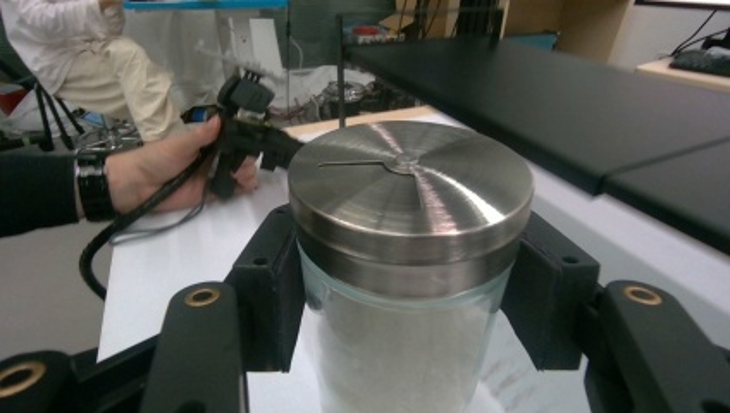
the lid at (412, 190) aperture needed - 0.048 m
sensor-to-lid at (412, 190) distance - 0.078 m
